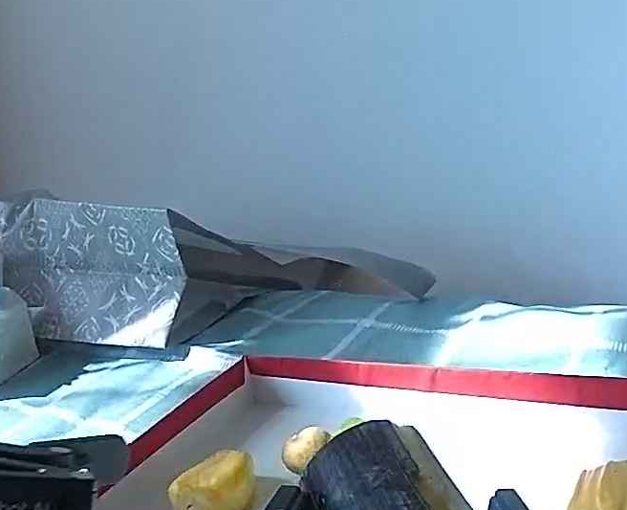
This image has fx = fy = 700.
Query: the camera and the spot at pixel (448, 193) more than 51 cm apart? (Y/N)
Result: Y
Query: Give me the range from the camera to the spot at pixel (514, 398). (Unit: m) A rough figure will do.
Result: roughly 0.40 m
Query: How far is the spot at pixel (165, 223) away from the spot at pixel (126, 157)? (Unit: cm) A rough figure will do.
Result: roughly 47 cm
